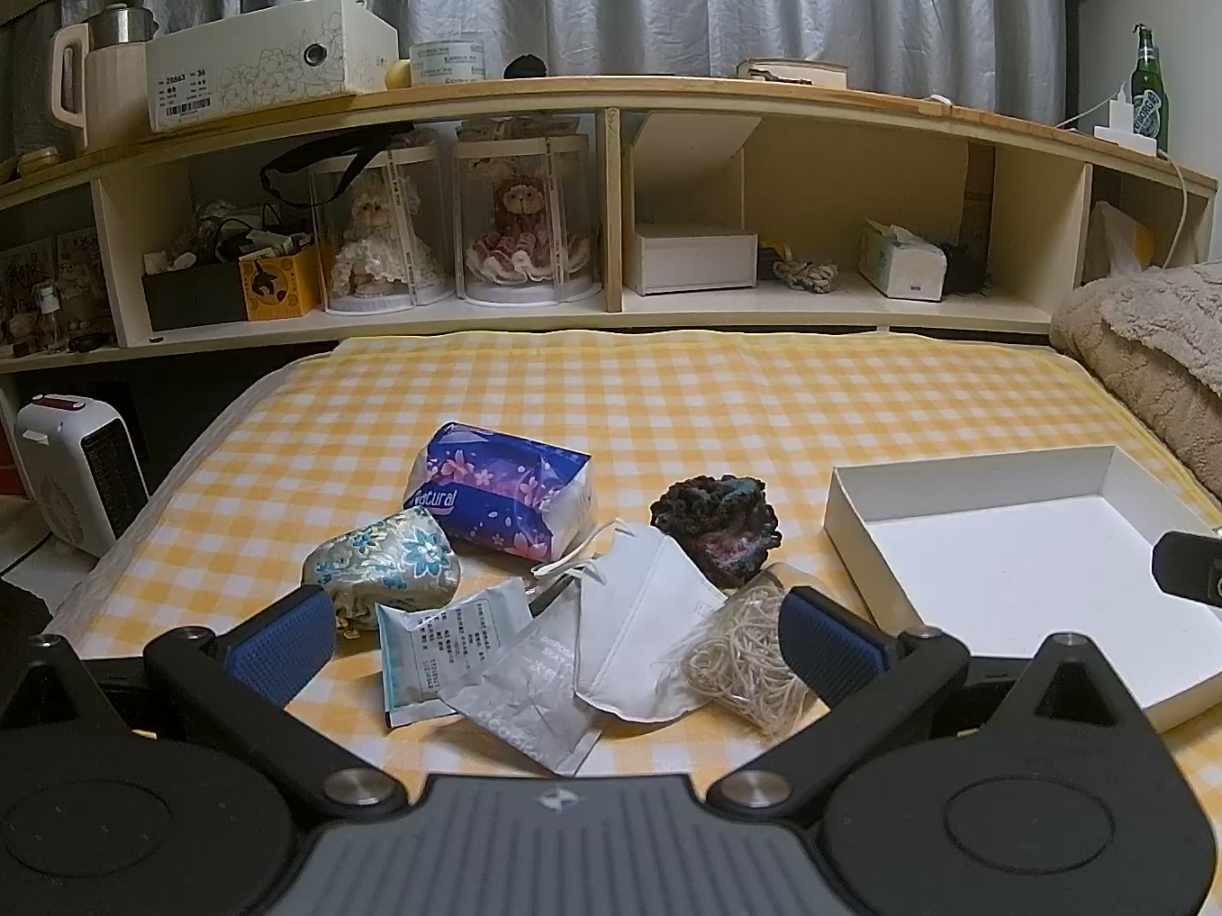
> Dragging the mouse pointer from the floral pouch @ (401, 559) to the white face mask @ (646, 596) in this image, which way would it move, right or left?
right
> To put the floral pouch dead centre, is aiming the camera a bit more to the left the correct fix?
yes
